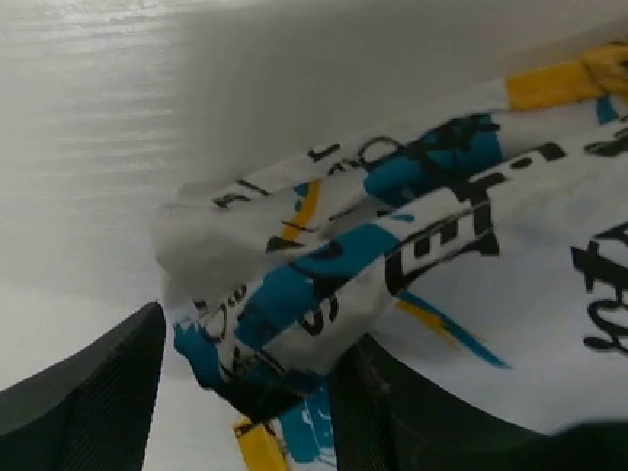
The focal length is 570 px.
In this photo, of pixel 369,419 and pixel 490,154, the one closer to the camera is pixel 369,419.
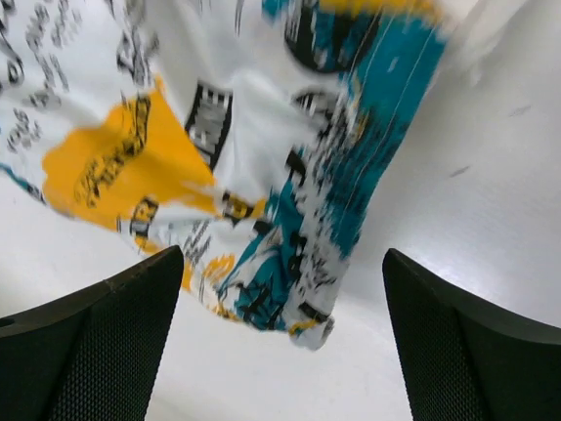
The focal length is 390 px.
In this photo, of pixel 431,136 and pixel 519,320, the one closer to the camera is pixel 519,320.
